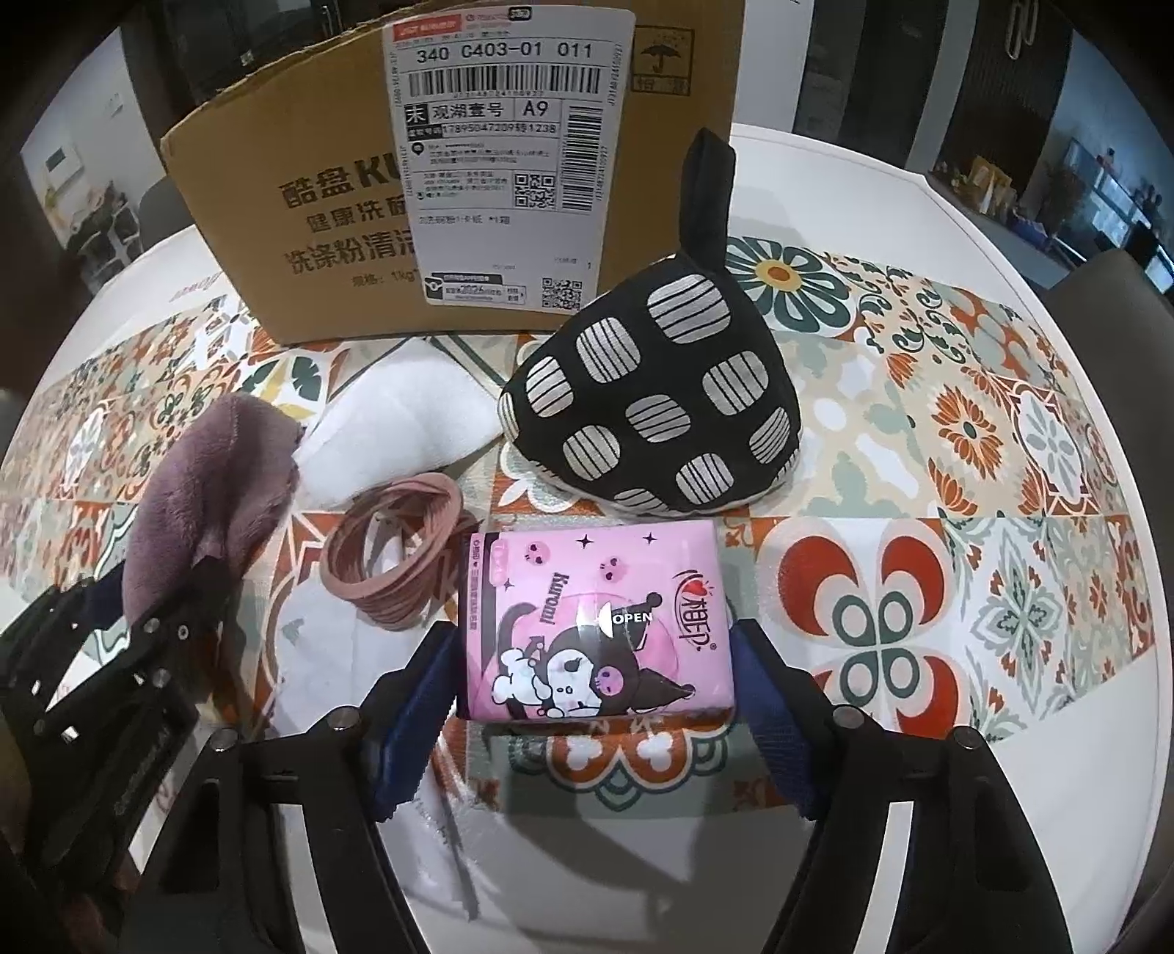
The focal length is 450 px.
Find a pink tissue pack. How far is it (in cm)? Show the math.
Position in the image: (588, 621)
Opposite edges: (462, 630), (727, 615)
Apparent size = √((727 - 462)² + (630 - 615)²) = 265 px
True size ≈ 6.9 cm
Depth = focal length · true size / apparent size = 450 · 6.9 / 265 = 11.7 cm
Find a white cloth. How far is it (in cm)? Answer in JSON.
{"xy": [413, 415], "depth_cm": 15.7}
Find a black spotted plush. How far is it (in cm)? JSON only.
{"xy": [658, 402], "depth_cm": 11.8}
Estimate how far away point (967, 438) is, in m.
0.17
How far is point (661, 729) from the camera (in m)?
0.12
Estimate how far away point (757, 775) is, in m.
0.11
